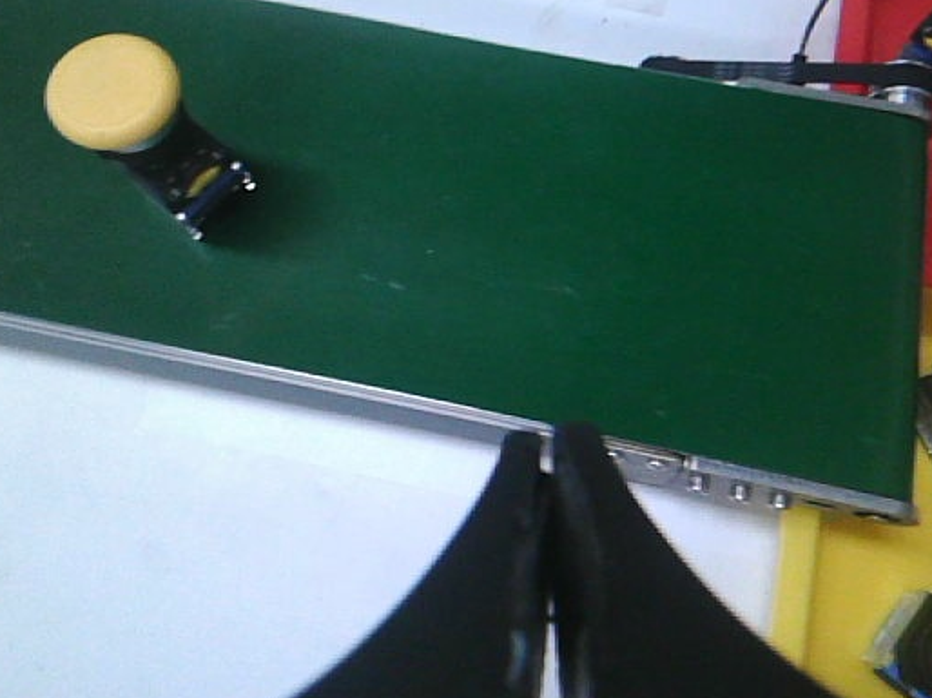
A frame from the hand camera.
> the yellow button at (x=113, y=89), width
In meters, please. Just the number.
0.038
